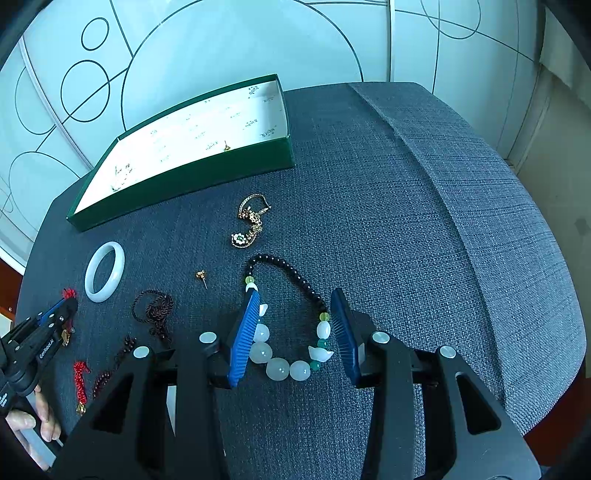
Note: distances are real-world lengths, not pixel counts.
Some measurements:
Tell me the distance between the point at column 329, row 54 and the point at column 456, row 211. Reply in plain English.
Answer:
approx 347 mm
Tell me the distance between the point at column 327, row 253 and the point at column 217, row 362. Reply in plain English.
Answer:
approx 106 mm
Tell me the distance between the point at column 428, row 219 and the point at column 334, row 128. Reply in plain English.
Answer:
approx 150 mm
